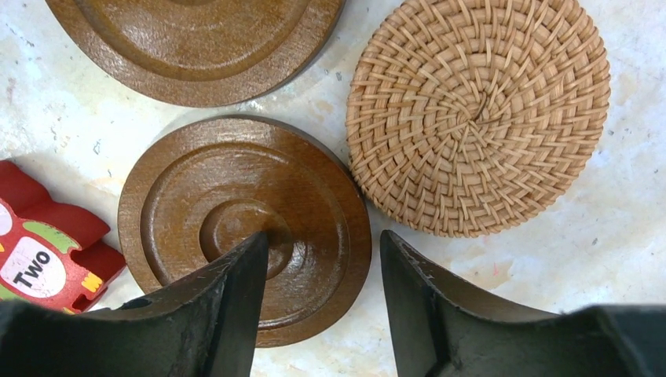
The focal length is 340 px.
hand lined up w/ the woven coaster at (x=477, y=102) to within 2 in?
no

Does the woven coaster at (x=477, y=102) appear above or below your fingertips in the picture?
above

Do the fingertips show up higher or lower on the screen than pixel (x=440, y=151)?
lower

